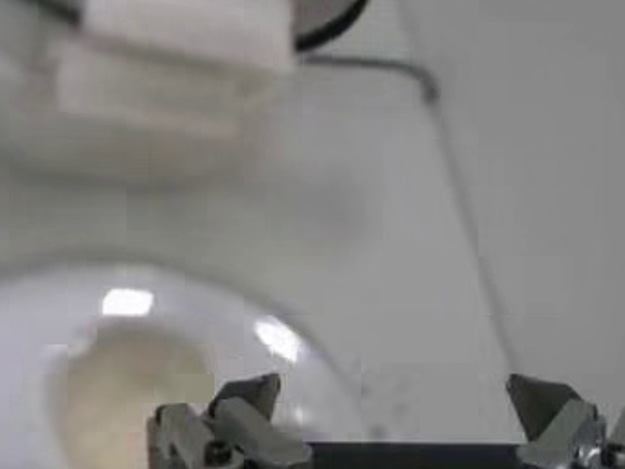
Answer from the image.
depth from camera for pixel <574, 116>
(in meters) Return JSON.
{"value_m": 0.485}

depth from camera for pixel <246, 138>
(in meters) Return JSON.
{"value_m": 0.431}

depth from camera for pixel <94, 424>
(in meters) Return JSON.
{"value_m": 0.329}

depth from camera for pixel <99, 220>
(in meters) Return JSON.
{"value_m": 0.369}

depth from camera for pixel <66, 189>
(in meters) Return JSON.
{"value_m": 0.370}

depth from camera for pixel <543, 6>
(in meters) Return JSON.
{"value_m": 0.521}

